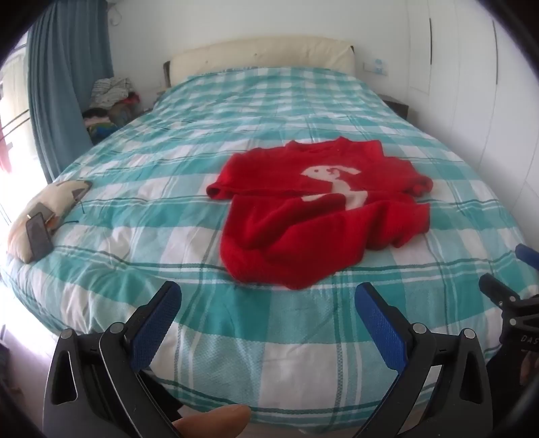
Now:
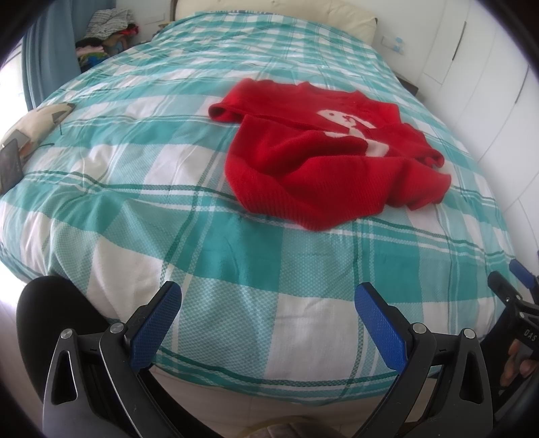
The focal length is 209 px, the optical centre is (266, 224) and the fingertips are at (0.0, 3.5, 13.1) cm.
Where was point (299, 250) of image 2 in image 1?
[284, 308]
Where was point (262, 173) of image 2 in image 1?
[248, 250]
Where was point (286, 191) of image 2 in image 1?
[268, 263]
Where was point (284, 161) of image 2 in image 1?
[268, 235]
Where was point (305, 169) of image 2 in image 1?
[285, 239]
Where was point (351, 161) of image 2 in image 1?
[328, 221]
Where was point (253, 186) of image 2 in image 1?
[240, 263]
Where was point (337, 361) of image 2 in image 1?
[319, 393]
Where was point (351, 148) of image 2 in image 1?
[328, 207]
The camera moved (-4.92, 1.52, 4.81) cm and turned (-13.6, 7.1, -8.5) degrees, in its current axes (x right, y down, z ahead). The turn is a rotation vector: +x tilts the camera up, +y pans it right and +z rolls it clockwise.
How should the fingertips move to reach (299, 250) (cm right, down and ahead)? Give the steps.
Same point in image 1: (284, 308)
Lens distortion: small
With the camera's turn undone = (284, 308) rotated by (13.6, -7.1, 8.5) degrees = (249, 254)
Parallax in x = 249 − 299 = -50 px
Pixels from centre = 249 − 266 = -17 px
Depth = (focal length × move right − pixels from centre × move ahead) ÷ parallax = (209 × (-4.92) − (-17) × 4.81) ÷ (-50) = (-1028.28 − (-81.77)) ÷ (-50) = -946.51 ÷ (-50) = 18.9 cm
Right of the camera = (x − centre x) × depth ÷ focal length = (299 − 266) × 18.9 ÷ 209 = 3.0 cm
Down from the camera = (y − centre y) × depth ÷ focal length = (250 − 224) × 18.9 ÷ 209 = 2.4 cm
From the fingertips = (right, down, depth) − fingertips = (3.0, 2.4, 18.9) − (0.0, 3.5, 13.1) = (3.0, -1.1, 5.8) cm
Between the fingers? no
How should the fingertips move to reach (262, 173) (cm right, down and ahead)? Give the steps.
Same point in image 1: (248, 250)
Lens distortion: small
With the camera's turn undone = (248, 250) rotated by (13.6, -7.1, 8.5) degrees = (221, 195)
Parallax in x = 221 − 262 = -41 px
Pixels from centre = 221 − 266 = -45 px
Depth = (focal length × move right − pixels from centre × move ahead) ÷ parallax = (209 × (-4.92) − (-45) × 4.81) ÷ (-41) = (-1028.28 − (-216.45)) ÷ (-41) = -811.83 ÷ (-41) = 19.8 cm
Right of the camera = (x − centre x) × depth ÷ focal length = (262 − 266) × 19.8 ÷ 209 = -0.4 cm
Down from the camera = (y − centre y) × depth ÷ focal length = (173 − 224) × 19.8 ÷ 209 = -4.8 cm
From the fingertips = (right, down, depth) − fingertips = (-0.4, -4.8, 19.8) − (0.0, 3.5, 13.1) = (-0.4, -8.3, 6.7) cm
Between the fingers? no
